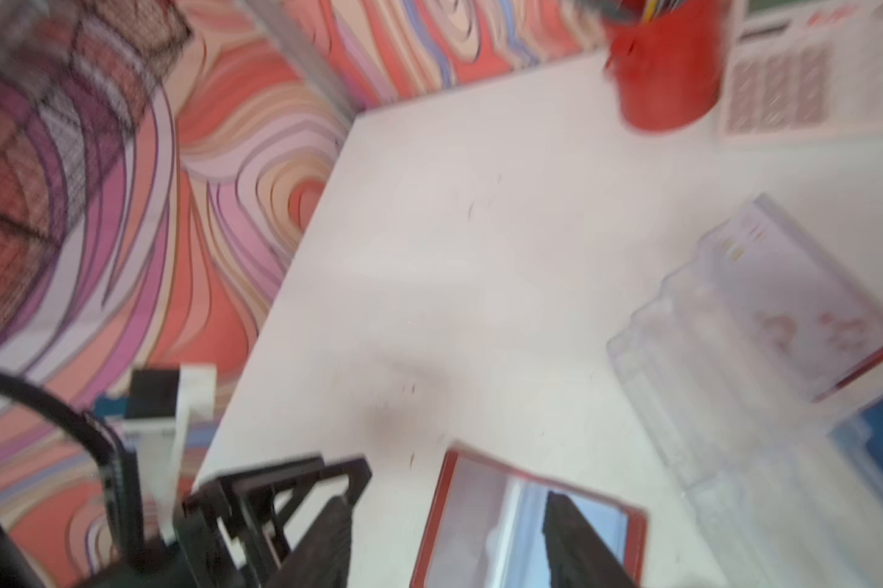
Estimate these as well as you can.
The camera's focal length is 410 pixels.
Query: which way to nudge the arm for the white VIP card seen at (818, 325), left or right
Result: It's right for the white VIP card seen at (818, 325).
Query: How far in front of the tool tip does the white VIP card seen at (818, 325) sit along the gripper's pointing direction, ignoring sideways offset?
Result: Roughly 10.0 centimeters.
